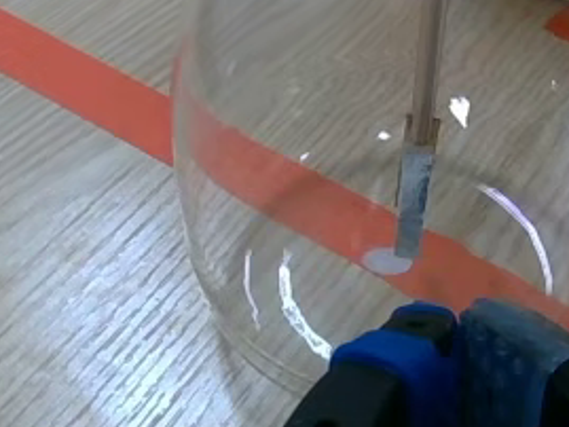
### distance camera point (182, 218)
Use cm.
approx. 21.2 cm

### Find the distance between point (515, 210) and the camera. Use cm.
approx. 20.9 cm

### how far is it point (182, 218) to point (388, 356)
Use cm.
approx. 11.7 cm

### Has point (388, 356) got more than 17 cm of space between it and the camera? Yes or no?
no

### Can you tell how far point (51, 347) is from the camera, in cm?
approx. 18.9 cm

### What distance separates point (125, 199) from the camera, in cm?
approx. 21.7 cm

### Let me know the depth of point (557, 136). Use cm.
approx. 22.8 cm

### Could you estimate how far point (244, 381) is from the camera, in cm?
approx. 18.2 cm

